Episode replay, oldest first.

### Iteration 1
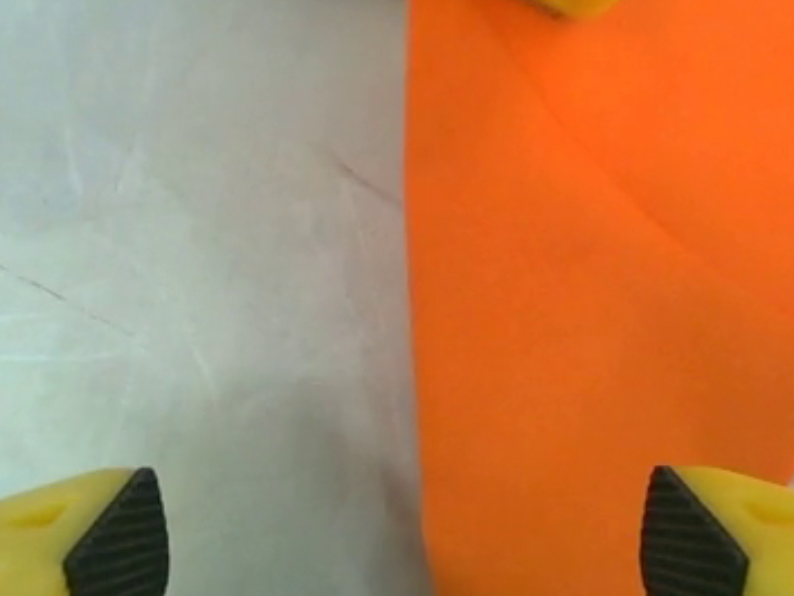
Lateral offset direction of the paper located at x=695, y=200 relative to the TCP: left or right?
right

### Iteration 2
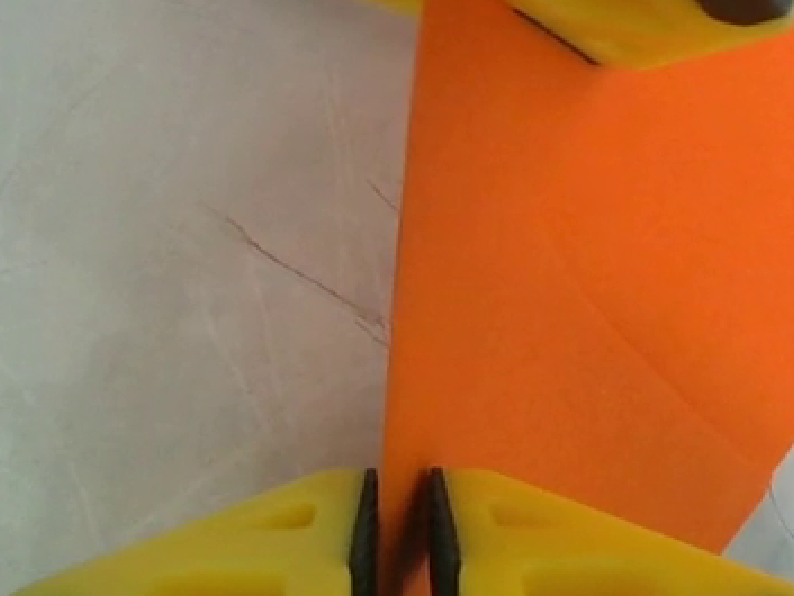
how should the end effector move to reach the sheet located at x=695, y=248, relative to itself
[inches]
right: 1.7, up: 0.2, forward: 1.8
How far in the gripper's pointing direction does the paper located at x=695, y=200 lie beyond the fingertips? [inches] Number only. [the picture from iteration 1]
2.3
